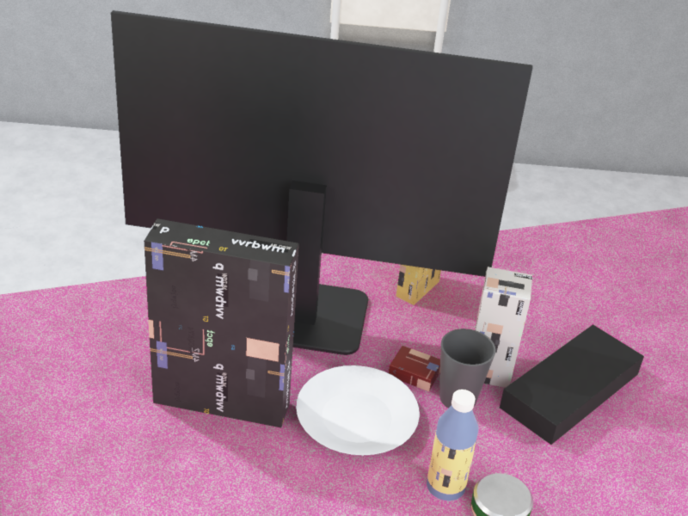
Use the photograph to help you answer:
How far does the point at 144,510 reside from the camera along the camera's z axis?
1.406 metres

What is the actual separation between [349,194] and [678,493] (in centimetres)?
67.1

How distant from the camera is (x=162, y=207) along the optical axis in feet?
5.442

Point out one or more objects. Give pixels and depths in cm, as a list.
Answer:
- box (503, 319): 157.2 cm
- can (501, 496): 142.8 cm

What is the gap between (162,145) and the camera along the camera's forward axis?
1587 mm

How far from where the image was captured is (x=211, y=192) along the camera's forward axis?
1.626 meters

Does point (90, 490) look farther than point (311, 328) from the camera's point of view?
No

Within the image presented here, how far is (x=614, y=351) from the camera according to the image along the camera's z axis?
168.1cm

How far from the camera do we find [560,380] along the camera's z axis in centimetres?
161.4

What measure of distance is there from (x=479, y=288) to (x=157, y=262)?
2.255ft

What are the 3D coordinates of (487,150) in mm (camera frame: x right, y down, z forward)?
(214, -160, 1511)

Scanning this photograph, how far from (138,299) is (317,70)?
55.5 centimetres

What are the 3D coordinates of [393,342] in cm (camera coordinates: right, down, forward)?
(8.4, 14.5, 172.3)

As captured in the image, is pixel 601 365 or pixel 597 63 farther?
pixel 597 63

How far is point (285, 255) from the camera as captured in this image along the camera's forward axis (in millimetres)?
1375

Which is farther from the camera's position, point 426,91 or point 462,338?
point 462,338

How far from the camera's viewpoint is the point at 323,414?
5.154 ft

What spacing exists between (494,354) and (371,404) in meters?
0.209
